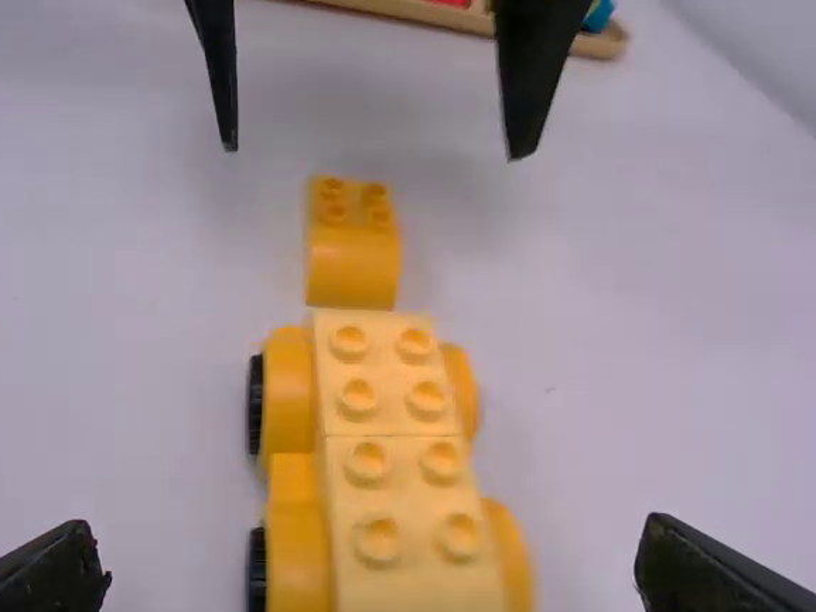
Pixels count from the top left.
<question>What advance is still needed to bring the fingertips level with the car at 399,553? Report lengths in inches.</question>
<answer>~0.2 in</answer>
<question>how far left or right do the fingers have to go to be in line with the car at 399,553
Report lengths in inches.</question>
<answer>Right 0.2 in</answer>
